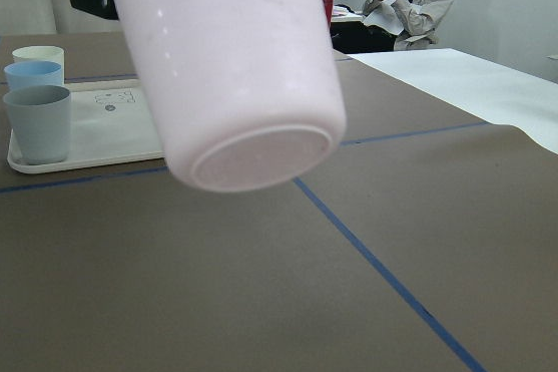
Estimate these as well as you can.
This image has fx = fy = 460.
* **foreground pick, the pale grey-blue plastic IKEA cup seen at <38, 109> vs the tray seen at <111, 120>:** The pale grey-blue plastic IKEA cup
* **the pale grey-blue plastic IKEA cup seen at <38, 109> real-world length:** 9.9 centimeters
